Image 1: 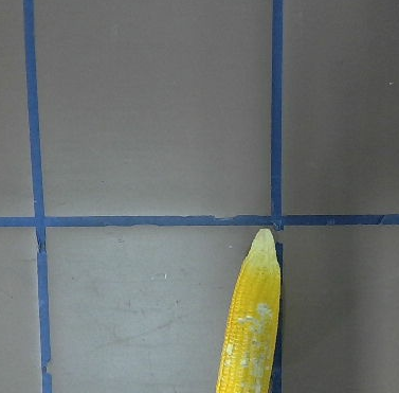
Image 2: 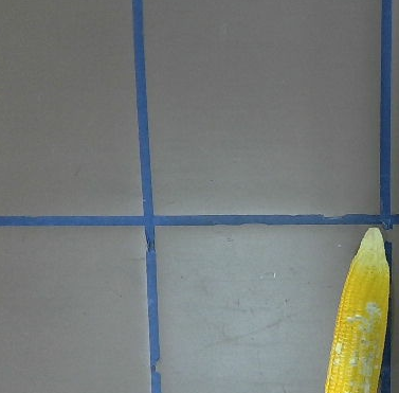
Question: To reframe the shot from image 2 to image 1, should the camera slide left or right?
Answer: Right.

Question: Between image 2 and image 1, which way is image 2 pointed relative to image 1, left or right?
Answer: Left.

